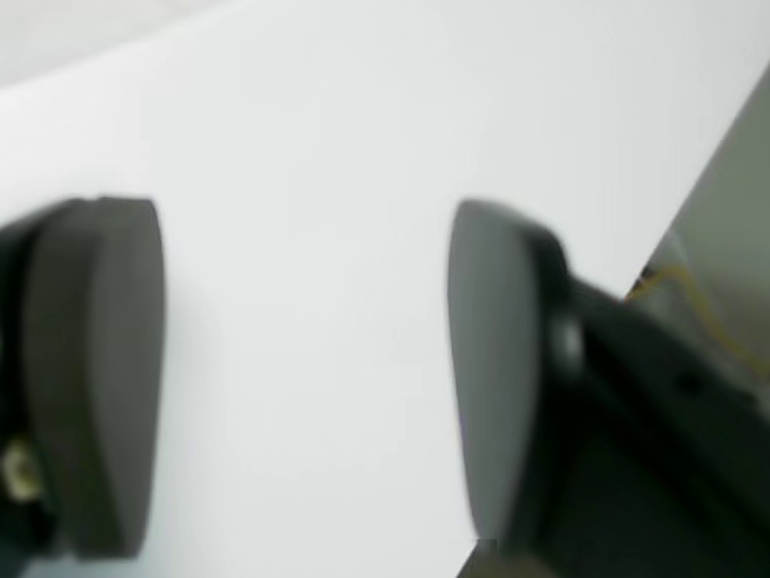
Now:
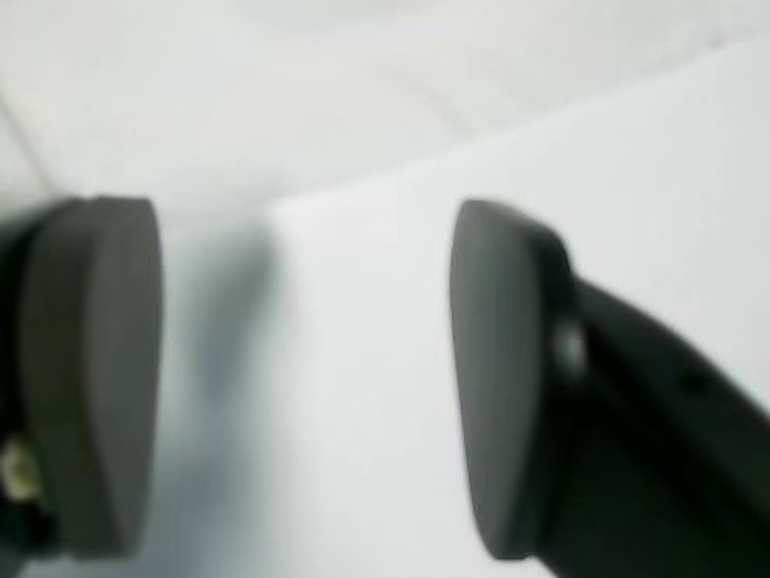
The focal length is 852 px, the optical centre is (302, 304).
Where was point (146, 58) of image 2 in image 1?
out of view
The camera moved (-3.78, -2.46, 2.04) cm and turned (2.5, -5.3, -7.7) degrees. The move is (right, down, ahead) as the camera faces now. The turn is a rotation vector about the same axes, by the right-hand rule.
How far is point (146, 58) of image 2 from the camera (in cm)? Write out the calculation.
In image 1: out of view, so can't triangulate
Depth by eye: about 14.8 cm
